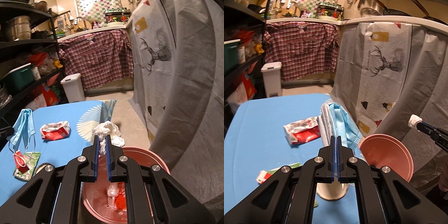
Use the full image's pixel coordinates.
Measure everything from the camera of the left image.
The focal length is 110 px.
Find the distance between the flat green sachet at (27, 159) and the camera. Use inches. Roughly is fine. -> 10 in.
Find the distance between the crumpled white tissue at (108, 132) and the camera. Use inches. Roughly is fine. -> 5 in.
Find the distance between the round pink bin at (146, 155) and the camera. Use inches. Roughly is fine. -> 12 in.
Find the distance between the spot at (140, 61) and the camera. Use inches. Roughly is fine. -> 20 in.
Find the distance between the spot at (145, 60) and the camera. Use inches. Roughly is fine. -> 17 in.
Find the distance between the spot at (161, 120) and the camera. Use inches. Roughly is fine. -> 13 in.
